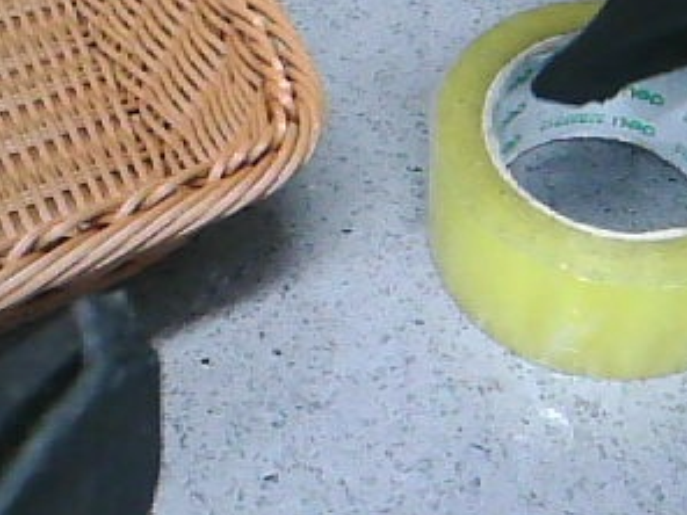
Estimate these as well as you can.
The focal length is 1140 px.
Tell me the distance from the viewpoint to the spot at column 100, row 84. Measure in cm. 37.8 cm
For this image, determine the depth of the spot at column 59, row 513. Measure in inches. 3.6 in
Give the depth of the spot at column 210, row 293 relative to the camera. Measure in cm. 34.5 cm
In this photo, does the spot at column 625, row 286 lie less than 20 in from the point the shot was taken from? Yes
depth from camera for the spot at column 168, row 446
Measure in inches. 12.5 in
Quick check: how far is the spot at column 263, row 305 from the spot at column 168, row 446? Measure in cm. 4.9 cm
